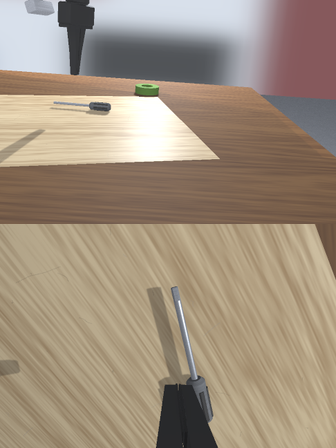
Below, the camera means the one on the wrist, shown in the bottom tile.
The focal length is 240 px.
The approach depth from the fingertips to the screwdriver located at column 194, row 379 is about 0.062 m.
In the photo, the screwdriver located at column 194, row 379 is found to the right of the gripper.
